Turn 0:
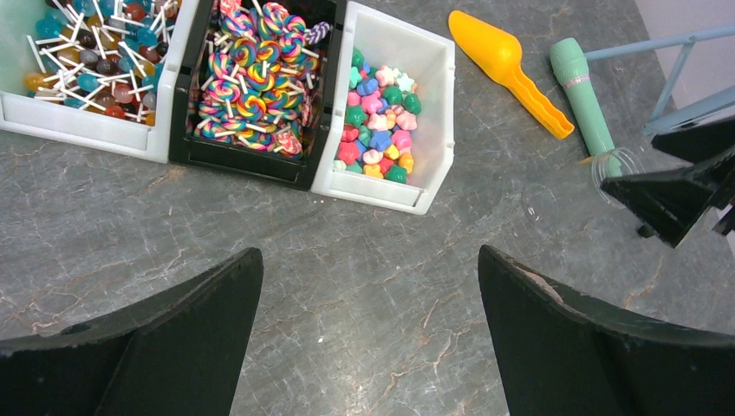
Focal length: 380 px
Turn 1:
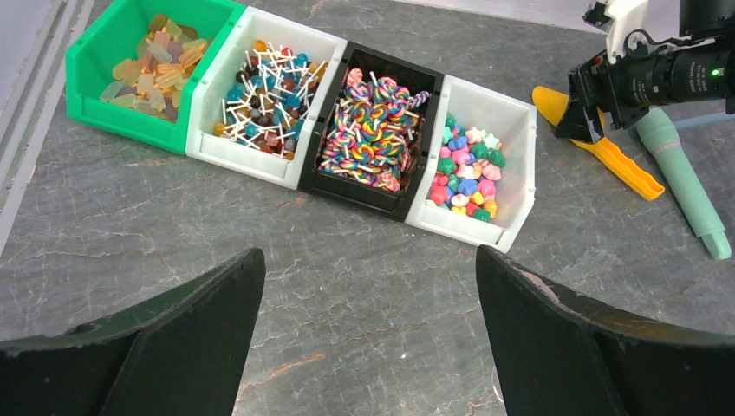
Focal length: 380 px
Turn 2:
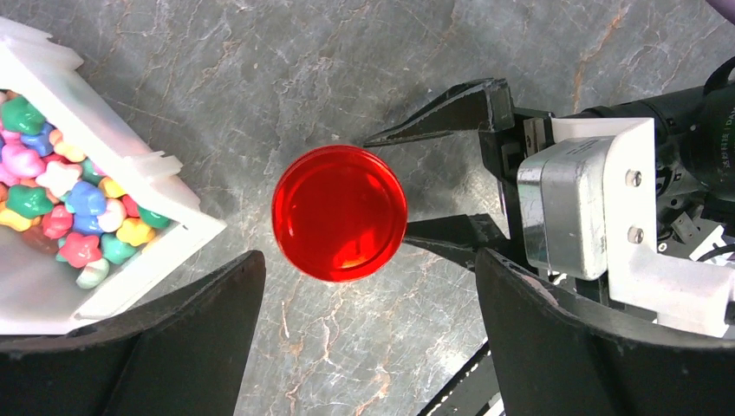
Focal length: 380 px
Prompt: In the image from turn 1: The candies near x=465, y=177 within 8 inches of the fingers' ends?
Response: No

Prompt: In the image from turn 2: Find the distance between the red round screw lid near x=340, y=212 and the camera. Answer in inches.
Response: Seen from the camera, the red round screw lid near x=340, y=212 lies at a depth of 7.0 inches.

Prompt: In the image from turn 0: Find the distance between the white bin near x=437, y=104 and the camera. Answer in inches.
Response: From the lens, the white bin near x=437, y=104 is about 15.1 inches away.

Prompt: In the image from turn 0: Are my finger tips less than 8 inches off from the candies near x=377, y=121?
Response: No

